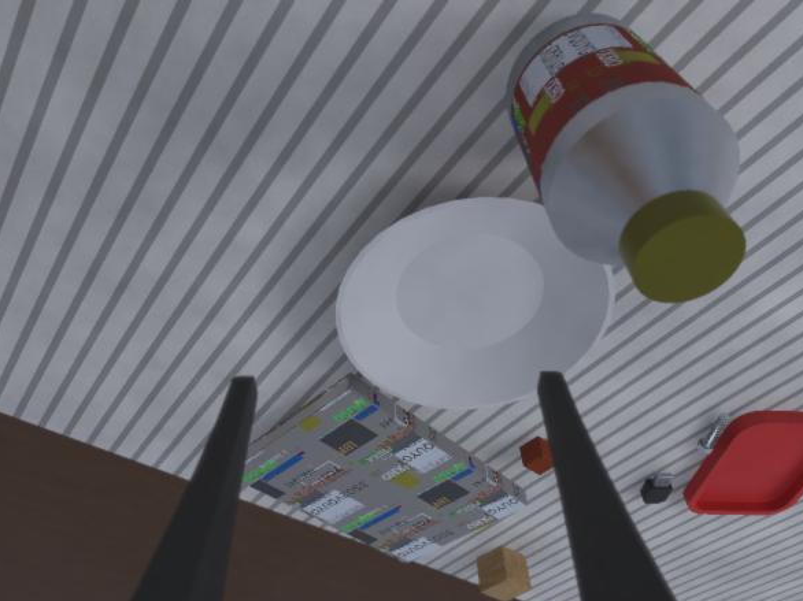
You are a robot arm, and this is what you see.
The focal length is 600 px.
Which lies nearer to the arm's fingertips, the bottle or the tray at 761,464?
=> the bottle
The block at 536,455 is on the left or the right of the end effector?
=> right
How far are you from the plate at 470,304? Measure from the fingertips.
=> 21.3 cm
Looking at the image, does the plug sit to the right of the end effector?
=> yes
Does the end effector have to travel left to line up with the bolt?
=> no
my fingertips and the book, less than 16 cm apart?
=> no
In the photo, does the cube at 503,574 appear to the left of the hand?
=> no
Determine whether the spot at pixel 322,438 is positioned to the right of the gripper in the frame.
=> no
